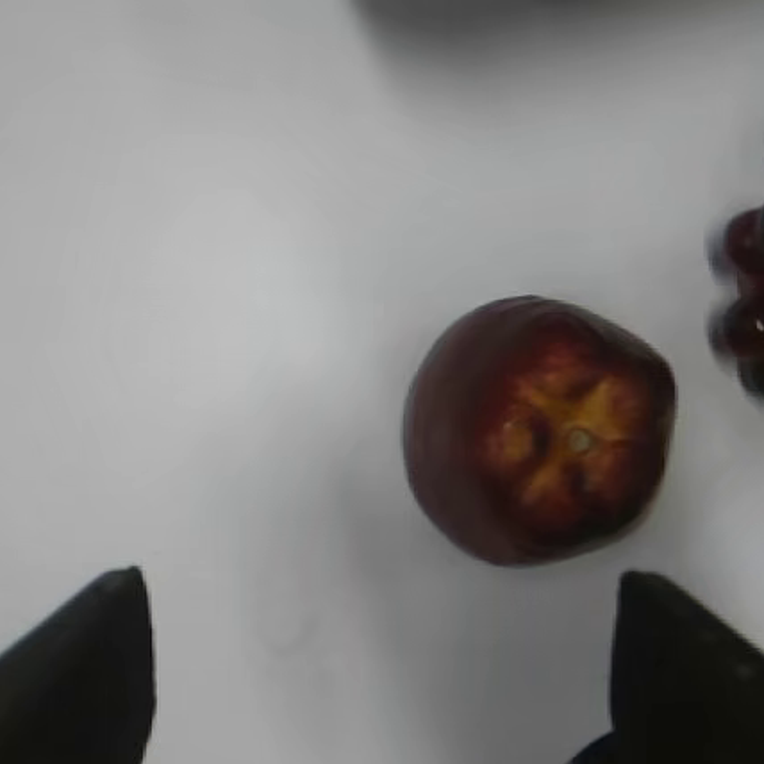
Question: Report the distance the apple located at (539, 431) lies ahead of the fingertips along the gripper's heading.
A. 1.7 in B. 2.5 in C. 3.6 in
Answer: C.

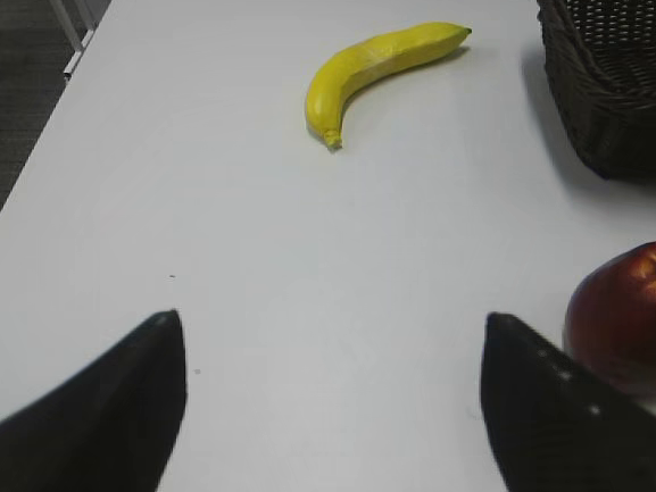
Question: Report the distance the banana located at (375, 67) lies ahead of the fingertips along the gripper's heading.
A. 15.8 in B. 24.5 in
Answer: A.

